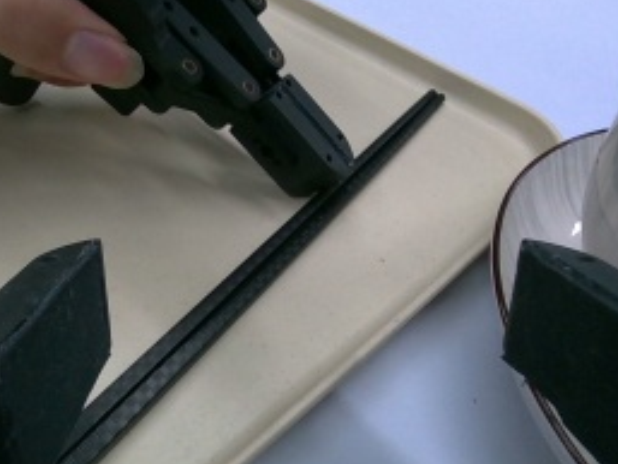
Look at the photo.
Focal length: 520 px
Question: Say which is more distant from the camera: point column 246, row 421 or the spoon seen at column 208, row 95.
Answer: I can't tell, because I don't see any spoon.

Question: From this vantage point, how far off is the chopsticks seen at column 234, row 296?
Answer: The image puts the chopsticks seen at column 234, row 296 at a depth of 16.0 cm.

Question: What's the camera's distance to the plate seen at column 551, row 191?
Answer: In this image, the depth of the plate seen at column 551, row 191 is roughly 17.4 cm.

